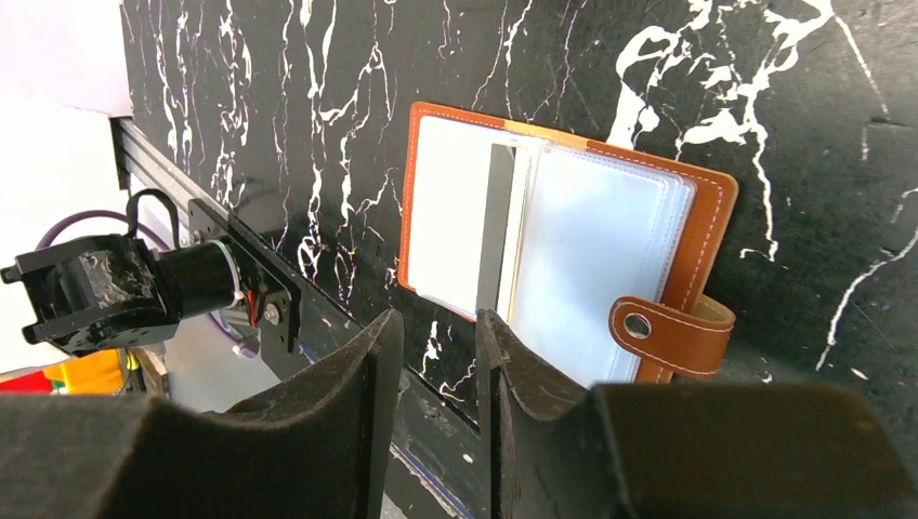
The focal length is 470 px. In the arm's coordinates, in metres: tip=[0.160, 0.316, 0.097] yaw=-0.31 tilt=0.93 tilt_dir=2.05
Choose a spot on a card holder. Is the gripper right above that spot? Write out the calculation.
Card holder: at (591, 278)
Spot straight below the gripper: (552, 272)
Error right in the image ~ 0.018 m
Error up in the image ~ 0.002 m
Image right, in the arm's axes = (cos(yaw), sin(yaw)) = (cos(-0.31), sin(-0.31)) = (0.952, -0.305)
Image up, in the arm's axes = (-sin(yaw), cos(yaw)) = (0.305, 0.952)
Move = error right * image right + error up * image up = 0.018 * (0.952, -0.305) + 0.002 * (0.305, 0.952) = (0.018, -0.004) m
Target = tip + move = (0.160, 0.316) + (0.018, -0.004) = (0.178, 0.312) m
Distance to move = sqrt(0.018**2 + (-0.004)**2) = 0.018 m
Lined up (within 0.02 m)? 0.018 < 0.02, so yes
